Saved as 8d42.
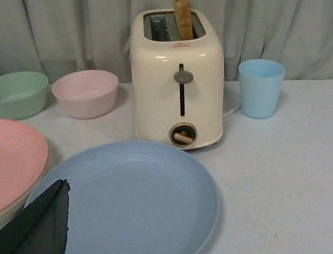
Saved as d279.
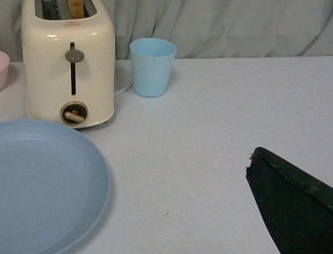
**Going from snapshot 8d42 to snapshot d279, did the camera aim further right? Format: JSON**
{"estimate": "yes"}

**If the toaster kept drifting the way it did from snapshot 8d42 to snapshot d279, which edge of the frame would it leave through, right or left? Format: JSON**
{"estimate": "left"}

